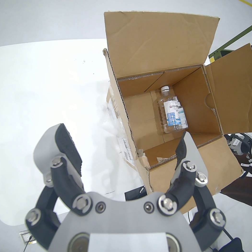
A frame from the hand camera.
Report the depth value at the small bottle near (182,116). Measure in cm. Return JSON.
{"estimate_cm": 45.3}
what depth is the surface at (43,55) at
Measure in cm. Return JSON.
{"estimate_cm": 38.2}
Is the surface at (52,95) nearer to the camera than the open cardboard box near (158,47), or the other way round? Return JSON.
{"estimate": "open cardboard box near (158,47)"}
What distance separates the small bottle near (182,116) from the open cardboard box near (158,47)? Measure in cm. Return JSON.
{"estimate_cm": 28.2}
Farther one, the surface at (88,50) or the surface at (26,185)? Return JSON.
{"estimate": "surface at (88,50)"}
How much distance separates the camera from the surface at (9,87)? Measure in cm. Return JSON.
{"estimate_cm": 34.7}
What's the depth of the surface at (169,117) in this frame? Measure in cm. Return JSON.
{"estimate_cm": 41.8}
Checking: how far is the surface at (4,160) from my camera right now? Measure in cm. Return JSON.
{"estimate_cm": 32.8}
